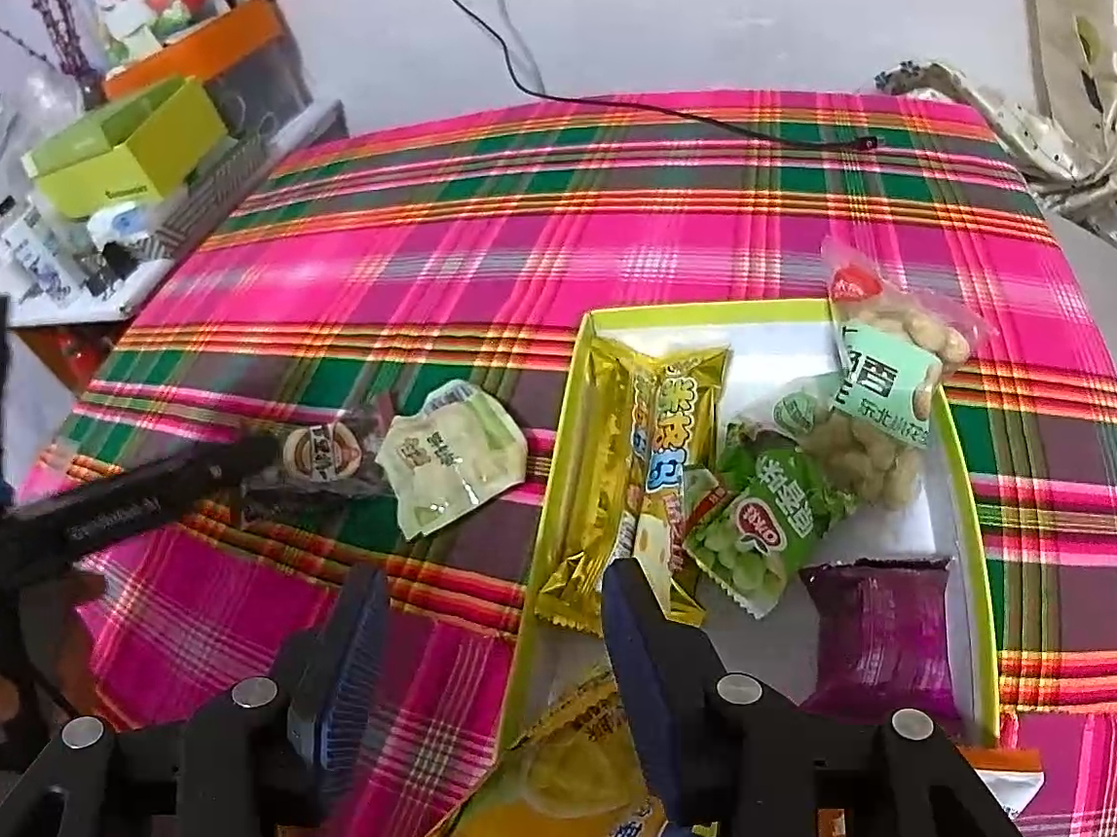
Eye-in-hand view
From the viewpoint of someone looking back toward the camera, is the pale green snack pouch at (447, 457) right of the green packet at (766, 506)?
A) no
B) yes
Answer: B) yes
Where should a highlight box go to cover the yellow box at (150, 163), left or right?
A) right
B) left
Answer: B) left
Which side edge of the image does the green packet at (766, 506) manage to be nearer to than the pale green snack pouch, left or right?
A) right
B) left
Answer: A) right
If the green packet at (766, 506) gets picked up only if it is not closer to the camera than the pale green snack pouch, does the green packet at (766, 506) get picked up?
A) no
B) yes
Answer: A) no
